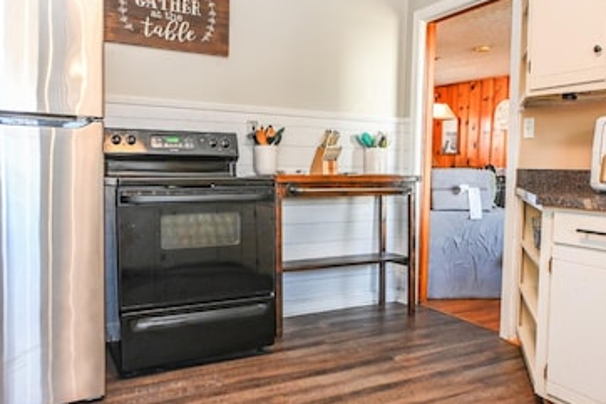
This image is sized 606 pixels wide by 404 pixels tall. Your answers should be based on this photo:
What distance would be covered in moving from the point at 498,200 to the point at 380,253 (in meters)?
1.40

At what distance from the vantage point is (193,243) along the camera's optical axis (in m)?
2.52

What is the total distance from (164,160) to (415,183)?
1.66 meters

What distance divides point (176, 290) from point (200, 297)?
0.40 ft

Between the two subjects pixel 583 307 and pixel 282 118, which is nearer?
pixel 583 307

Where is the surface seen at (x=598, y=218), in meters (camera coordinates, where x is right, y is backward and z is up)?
(1.06, -1.81, -0.06)

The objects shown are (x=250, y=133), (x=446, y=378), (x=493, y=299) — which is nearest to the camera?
(x=446, y=378)

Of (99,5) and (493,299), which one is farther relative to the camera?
(493,299)

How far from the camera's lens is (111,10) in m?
2.89

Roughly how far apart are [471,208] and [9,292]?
9.78 ft

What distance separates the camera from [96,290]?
2.15 m

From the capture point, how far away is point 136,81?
2977mm

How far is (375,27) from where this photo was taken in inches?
145

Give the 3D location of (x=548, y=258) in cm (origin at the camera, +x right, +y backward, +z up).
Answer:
(98, -202, -23)

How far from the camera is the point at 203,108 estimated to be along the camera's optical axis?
3142 mm

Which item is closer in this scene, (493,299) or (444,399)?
(444,399)

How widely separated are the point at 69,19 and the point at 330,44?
74.1 inches

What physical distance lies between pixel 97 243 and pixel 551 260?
1801 mm

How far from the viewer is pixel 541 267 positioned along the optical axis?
2067 mm

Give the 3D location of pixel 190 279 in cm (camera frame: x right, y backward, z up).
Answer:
(-53, -251, -36)

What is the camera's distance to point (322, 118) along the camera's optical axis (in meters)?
3.52

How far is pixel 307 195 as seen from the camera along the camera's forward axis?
9.90ft

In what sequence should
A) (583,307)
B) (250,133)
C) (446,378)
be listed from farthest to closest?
(250,133)
(446,378)
(583,307)
